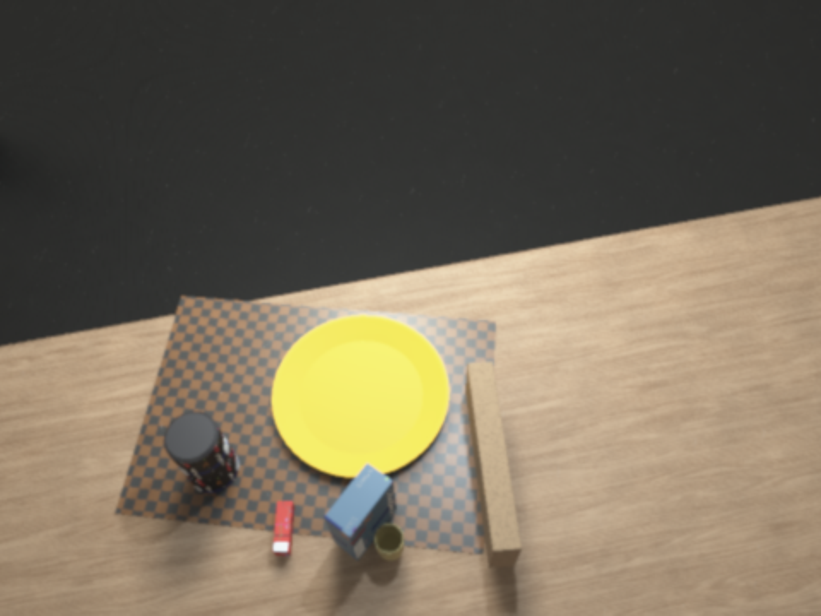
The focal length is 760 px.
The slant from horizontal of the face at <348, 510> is 0°.
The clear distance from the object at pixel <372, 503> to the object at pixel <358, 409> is 1.6 centimetres.
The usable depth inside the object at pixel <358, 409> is 1.3 centimetres.
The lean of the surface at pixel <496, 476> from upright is 90°.
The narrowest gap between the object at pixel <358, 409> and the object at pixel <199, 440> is 6.4 centimetres.
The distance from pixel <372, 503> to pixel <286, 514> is 14.5 centimetres.
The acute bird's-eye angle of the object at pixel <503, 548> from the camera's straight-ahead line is 2°.
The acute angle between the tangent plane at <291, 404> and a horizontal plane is 20°.
